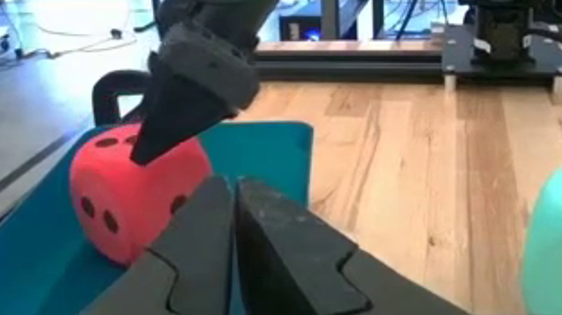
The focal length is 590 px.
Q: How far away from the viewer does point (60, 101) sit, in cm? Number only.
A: 324.1
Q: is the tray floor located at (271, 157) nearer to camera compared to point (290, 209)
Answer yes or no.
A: no
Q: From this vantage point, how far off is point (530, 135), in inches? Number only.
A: 22.6
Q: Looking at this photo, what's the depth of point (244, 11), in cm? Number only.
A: 35.2
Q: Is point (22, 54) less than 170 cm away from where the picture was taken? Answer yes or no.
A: no
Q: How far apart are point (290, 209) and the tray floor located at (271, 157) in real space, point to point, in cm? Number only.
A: 37.5
